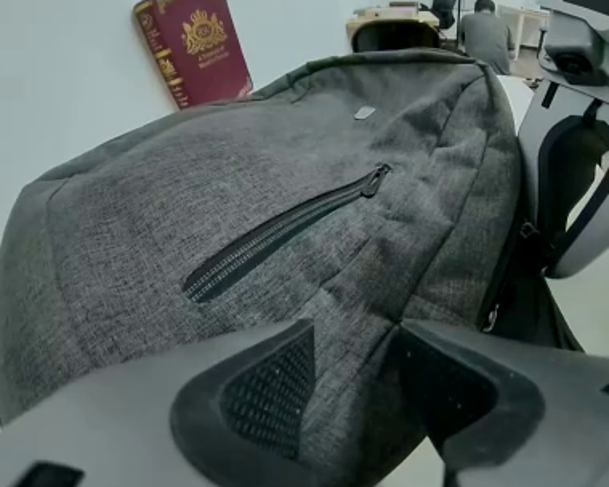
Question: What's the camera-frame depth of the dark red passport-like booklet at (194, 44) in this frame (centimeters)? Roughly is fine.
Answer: 31 centimeters

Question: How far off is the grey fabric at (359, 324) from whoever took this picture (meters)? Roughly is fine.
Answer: 0.11 meters

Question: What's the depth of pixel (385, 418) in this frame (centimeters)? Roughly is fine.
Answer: 10 centimeters

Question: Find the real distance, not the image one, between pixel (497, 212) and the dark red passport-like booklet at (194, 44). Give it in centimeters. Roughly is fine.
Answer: 47 centimeters

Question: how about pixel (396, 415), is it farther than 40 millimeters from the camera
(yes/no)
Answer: yes

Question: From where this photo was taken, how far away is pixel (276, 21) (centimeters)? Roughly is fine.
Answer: 57 centimeters

